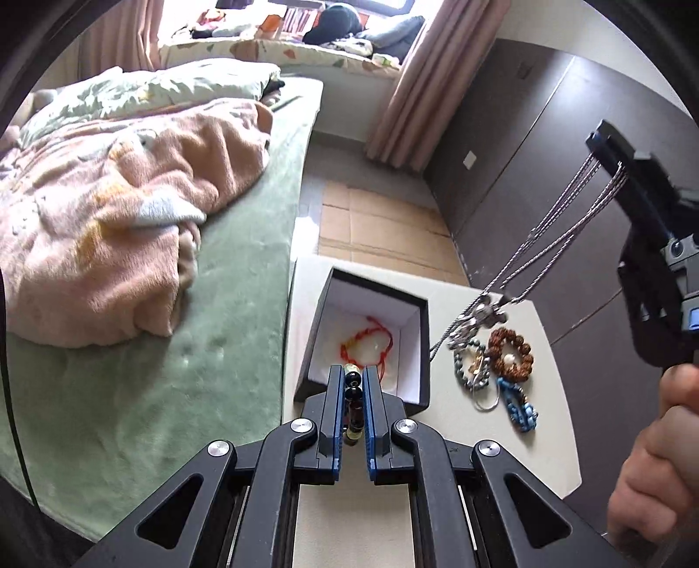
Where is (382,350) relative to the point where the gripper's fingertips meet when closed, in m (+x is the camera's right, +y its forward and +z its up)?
(0.033, 0.148, -0.014)

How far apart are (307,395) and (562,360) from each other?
813 mm

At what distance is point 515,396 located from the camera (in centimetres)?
30.5

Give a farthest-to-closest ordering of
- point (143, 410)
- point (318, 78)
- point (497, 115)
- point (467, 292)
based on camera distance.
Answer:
point (318, 78), point (497, 115), point (467, 292), point (143, 410)

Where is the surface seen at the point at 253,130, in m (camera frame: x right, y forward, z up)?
(-0.196, 0.429, 0.345)

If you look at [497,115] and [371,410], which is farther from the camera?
[497,115]

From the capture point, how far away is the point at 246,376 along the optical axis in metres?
0.227

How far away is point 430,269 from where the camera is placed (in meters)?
1.120

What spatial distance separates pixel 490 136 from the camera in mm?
1015

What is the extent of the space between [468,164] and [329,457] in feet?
4.970

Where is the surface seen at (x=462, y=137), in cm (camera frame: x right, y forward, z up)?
(64.2, 124.5, 96.4)

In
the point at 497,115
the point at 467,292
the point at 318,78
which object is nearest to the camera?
the point at 467,292

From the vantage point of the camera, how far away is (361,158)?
155.7cm

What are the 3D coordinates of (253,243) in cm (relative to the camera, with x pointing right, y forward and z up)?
(-12.3, 31.7, 7.6)

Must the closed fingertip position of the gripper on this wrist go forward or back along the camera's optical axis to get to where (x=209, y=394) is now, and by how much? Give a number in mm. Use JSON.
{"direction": "forward", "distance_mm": 73}

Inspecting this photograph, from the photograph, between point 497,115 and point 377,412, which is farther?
point 497,115

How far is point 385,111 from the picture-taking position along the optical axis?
4.061 ft

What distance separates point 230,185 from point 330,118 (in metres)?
1.442

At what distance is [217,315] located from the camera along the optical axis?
0.249 meters

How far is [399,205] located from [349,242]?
1.606ft

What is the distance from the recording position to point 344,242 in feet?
3.451

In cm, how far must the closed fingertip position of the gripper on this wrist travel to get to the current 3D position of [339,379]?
2.0

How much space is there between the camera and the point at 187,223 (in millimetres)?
255

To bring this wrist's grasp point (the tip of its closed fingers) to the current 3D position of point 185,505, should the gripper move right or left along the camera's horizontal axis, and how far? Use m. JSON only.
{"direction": "left", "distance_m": 0.045}

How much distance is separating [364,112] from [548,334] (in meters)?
1.542

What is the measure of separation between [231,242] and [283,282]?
3.42 inches

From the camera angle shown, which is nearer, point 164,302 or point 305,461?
point 305,461
